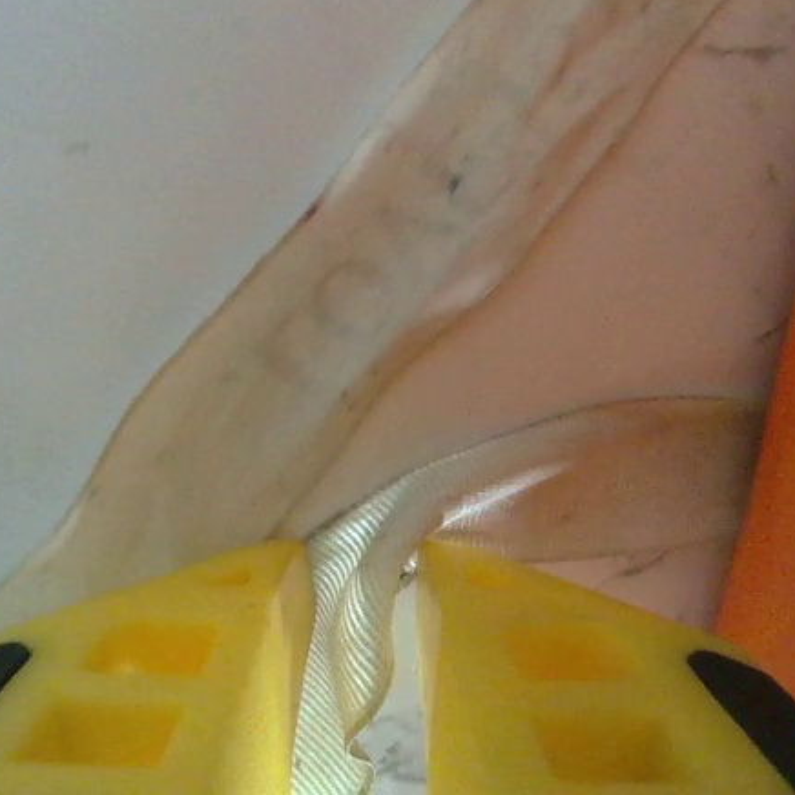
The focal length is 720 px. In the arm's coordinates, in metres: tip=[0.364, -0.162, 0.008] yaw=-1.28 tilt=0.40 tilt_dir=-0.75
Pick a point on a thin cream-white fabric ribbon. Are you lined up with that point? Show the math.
Thin cream-white fabric ribbon: at (372, 558)
Where the gripper would land: (358, 576)
Gap right in the image ~ 0.002 m
Gap up in the image ~ 0.004 m
Image right, in the arm's axes = (cos(yaw), sin(yaw)) = (cos(-1.28), sin(-1.28)) = (0.287, -0.958)
Image up, in the arm's axes = (-sin(yaw), cos(yaw)) = (0.958, 0.287)
Move = gap right * image right + gap up * image up = 0.002 * (0.287, -0.958) + 0.004 * (0.958, 0.287) = (0.004, -0.001) m
New position = tip + move = (0.364, -0.162) + (0.004, -0.001) = (0.368, -0.163) m
Length of the move = sqrt(0.004**2 + (-0.001)**2) = 0.004 m
Lined up (within 0.02 m)? 0.004 < 0.02, so yes
